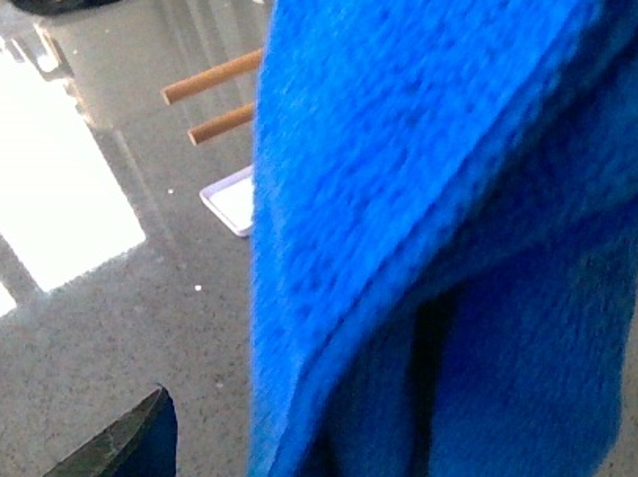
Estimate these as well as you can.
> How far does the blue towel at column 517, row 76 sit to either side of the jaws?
0.6 cm right
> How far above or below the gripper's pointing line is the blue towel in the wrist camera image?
5.6 cm up
